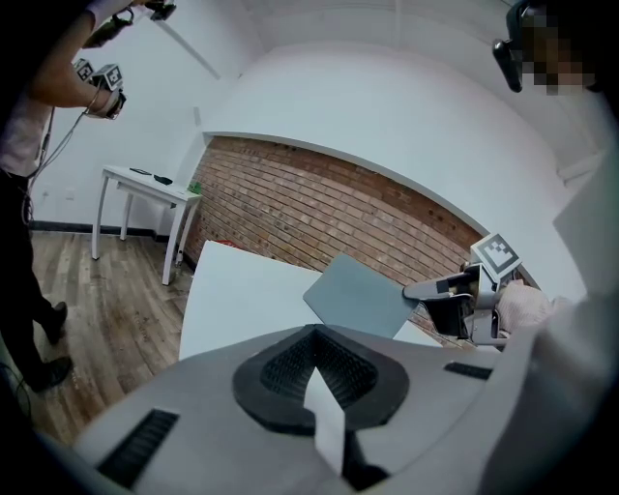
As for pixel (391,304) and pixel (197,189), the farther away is pixel (197,189).
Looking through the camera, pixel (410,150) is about 67.0 centimetres away.
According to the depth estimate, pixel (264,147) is 109.3 centimetres from the camera.
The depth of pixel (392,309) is 23.5 centimetres.
